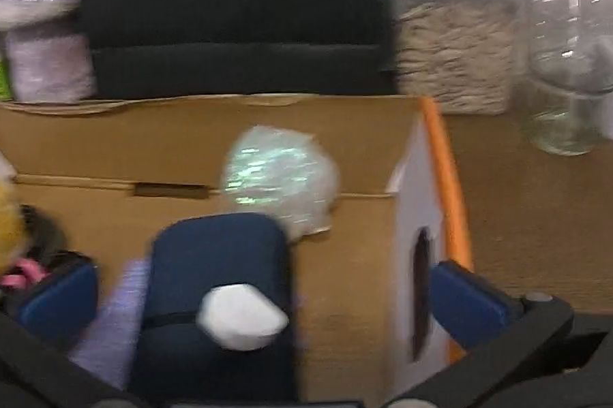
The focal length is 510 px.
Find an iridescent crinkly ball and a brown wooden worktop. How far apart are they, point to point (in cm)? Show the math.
Iridescent crinkly ball: at (279, 174), depth ≈ 25.1 cm
Brown wooden worktop: at (606, 232), depth ≈ 25.4 cm
Gap across the image ≈ 20.3 cm
Depth gap = 25.4 - 25.1 = 0.3 cm
Distance = sqrt(gap across the image^2 + depth gap^2) = sqrt(20.3^2 + 0.3^2) = 20.3 cm
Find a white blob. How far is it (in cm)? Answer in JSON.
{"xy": [217, 307], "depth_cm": 18.5}
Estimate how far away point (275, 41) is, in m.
0.393
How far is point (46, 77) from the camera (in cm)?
47.0
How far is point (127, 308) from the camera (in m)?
0.238
